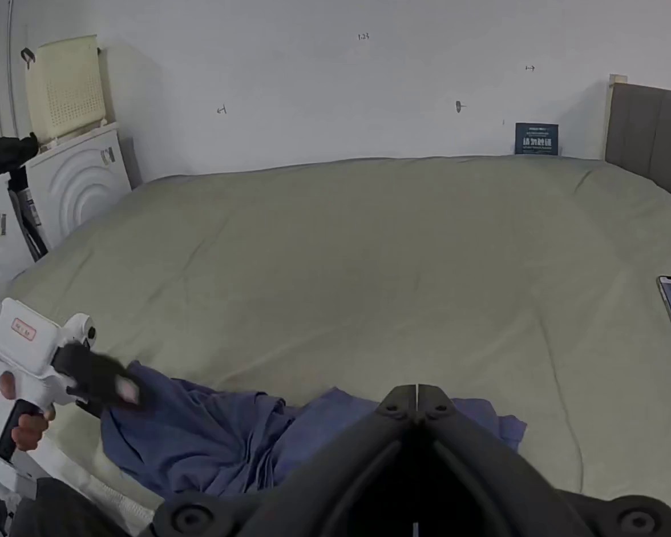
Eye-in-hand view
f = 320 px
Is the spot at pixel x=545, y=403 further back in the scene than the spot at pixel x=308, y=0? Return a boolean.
False
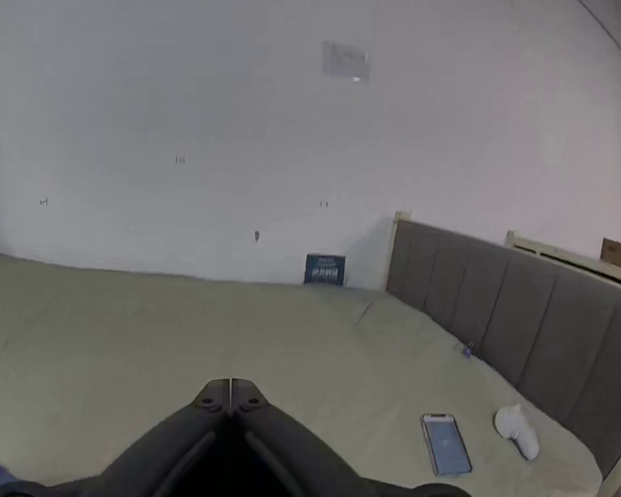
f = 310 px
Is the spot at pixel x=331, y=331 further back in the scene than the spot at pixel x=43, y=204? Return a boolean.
False
